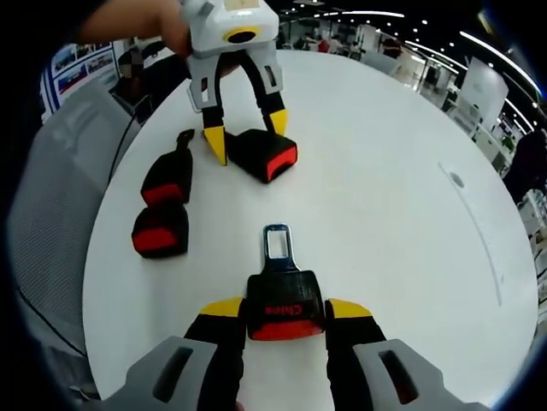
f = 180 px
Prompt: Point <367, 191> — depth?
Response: I'd say 20 cm.

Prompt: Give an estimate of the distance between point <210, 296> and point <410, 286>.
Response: About 19 cm.

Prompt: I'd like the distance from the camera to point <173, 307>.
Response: That's 12 cm.

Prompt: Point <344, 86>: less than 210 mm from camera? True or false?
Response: false

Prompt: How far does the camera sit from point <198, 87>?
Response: Close to 14 cm.

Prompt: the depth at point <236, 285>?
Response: I'd estimate 14 cm.

